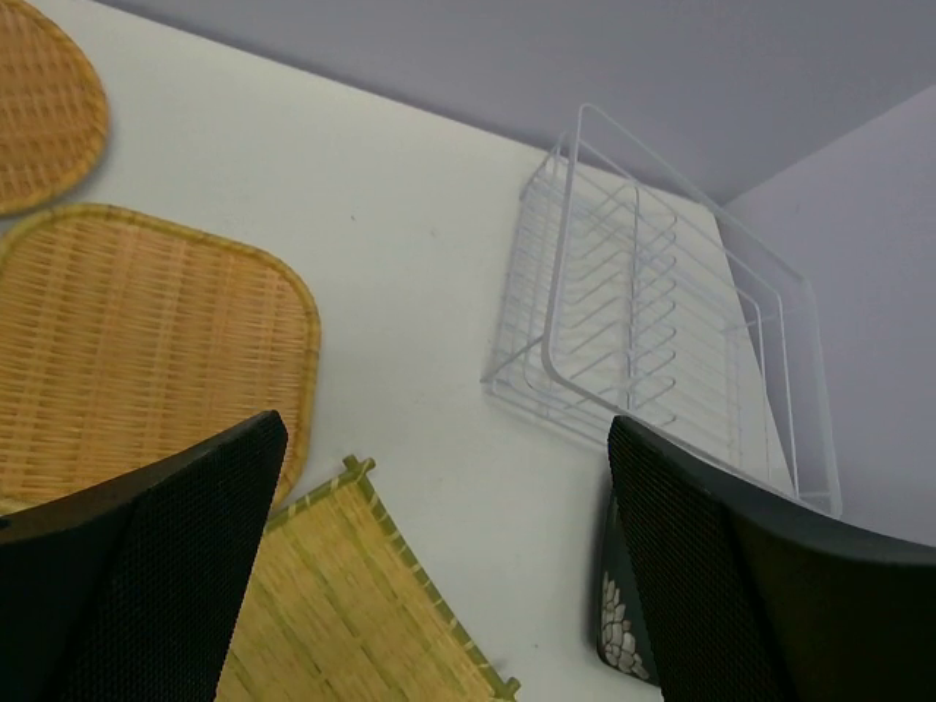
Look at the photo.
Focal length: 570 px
From the fingertips, the distance to the yellow woven square plate at pixel x=342, y=622 comes to 29.9 cm.
